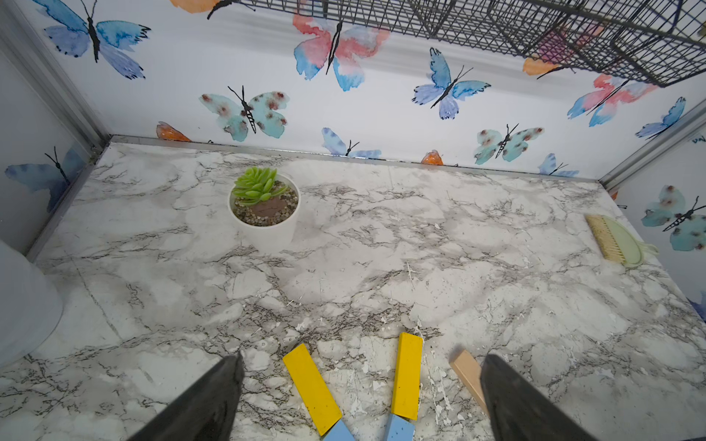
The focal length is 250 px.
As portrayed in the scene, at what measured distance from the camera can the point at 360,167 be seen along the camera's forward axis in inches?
20.16

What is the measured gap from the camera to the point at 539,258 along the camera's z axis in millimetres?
474

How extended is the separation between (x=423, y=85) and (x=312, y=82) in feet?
0.651

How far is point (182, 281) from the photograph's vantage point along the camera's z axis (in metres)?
0.335

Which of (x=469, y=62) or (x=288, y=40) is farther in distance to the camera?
(x=469, y=62)

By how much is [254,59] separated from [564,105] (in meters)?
0.599

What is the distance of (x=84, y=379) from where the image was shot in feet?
0.875

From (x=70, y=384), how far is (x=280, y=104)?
17.47 inches

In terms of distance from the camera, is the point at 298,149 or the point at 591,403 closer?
the point at 591,403

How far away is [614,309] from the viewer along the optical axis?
0.444 m

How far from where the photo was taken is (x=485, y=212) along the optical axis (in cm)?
51.2

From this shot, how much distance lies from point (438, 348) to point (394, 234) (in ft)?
0.589

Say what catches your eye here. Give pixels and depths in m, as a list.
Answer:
- succulent pot (265, 207): 0.323 m

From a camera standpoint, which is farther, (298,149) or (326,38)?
(298,149)

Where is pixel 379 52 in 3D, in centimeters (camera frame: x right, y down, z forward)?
(3.7, -26.2, 40.1)

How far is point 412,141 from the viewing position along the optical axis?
1.767 ft

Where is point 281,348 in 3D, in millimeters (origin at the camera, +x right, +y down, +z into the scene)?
(-96, 148, 317)

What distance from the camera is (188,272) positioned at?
34.2cm
